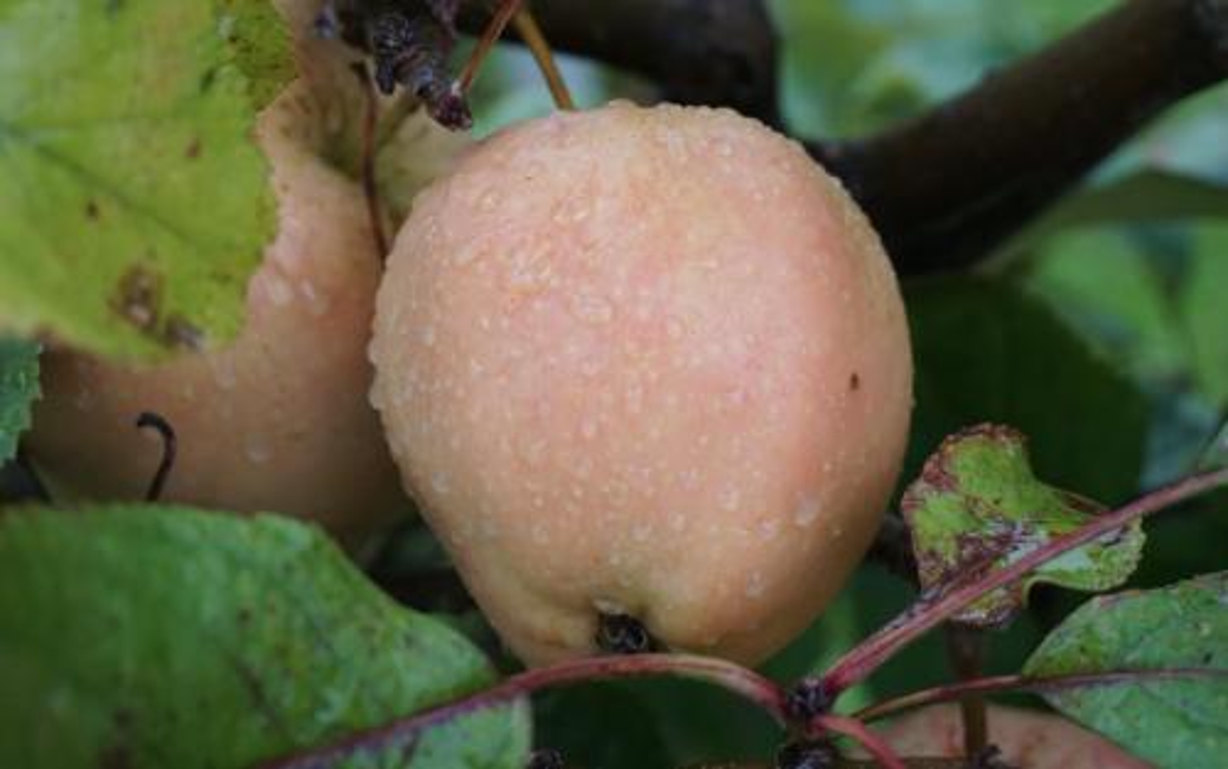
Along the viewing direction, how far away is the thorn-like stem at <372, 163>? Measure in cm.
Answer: 41.2 cm
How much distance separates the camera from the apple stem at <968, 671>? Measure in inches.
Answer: 16.0 in
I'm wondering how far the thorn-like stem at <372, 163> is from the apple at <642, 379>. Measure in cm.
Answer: 7.2 cm
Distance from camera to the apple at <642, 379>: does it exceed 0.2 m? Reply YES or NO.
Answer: YES
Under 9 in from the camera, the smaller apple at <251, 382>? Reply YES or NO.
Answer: NO
